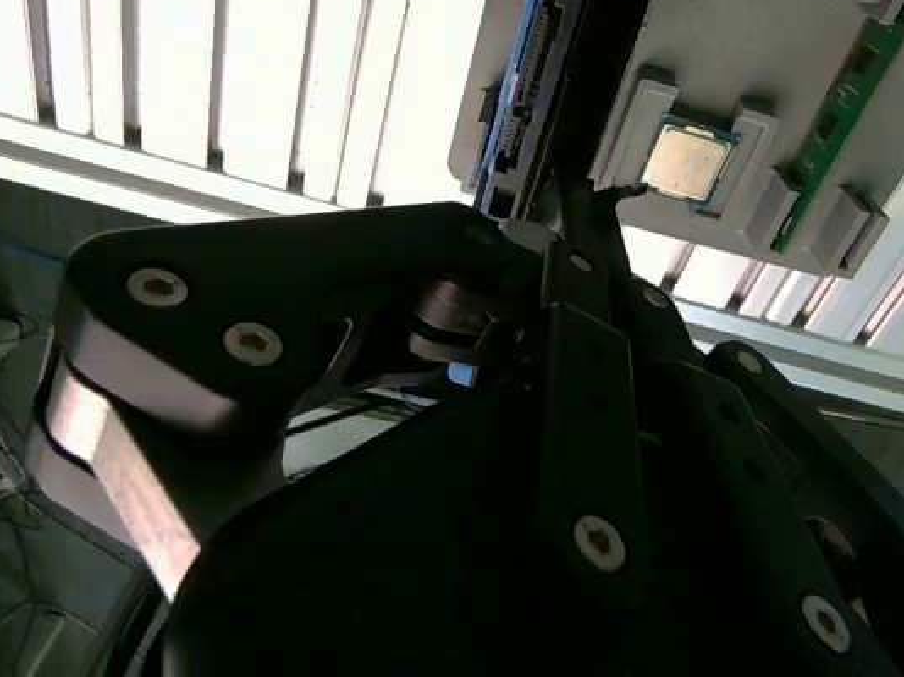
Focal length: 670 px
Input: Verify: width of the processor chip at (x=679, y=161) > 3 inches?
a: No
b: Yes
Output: a
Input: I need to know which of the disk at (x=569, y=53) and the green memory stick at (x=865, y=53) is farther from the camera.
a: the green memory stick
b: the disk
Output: a
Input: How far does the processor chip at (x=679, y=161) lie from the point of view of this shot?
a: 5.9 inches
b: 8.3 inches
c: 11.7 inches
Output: c
